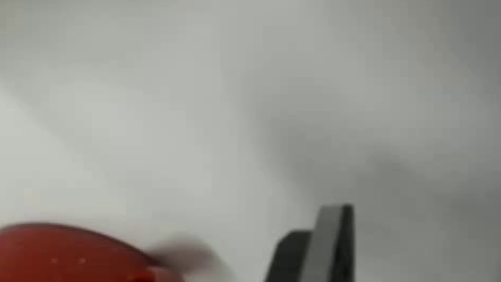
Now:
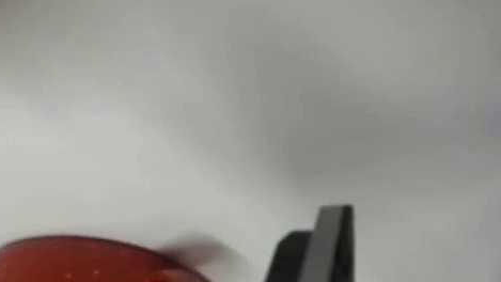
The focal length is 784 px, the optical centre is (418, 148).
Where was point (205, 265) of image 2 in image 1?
[190, 273]
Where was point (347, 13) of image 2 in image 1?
[357, 2]
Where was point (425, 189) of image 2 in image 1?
[418, 206]
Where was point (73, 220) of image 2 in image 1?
[69, 208]
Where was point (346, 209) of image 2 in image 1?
on the gripper
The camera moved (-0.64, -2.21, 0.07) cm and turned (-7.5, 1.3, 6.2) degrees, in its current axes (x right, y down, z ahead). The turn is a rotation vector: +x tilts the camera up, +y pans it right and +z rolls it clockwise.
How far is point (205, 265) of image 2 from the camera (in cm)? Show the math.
Same point in image 1: (190, 273)
Lens distortion: small
Without the rotation = (190, 273) rotated by (7.5, -1.3, -6.2) degrees = (183, 195)
Disparity in y = 195 - 265 = -70 px
Pixels from centre = 195 - 148 = 47 px
Depth = (focal length * move down - pixels from centre * move ahead) / disparity = (784 * (-2.21) - 47 * 0.07) / (-70) = (-1732.64 - 3.29) / (-70) = -1735.93 / (-70) = 24.8 cm
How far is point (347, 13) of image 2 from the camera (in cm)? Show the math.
Same point in image 1: (357, 2)
Lens distortion: small
Without the rotation = (357, 2) rotated by (7.5, -1.3, -6.2) degrees = (315, -99)
Disparity in y = -99 - 13 = -112 px
Pixels from centre = -99 - 148 = -247 px
Depth = (focal length * move down - pixels from centre * move ahead) / disparity = (784 * (-2.21) - (-247) * 0.07) / (-112) = (-1732.64 - (-17.29)) / (-112) = -1715.35 / (-112) = 15.3 cm
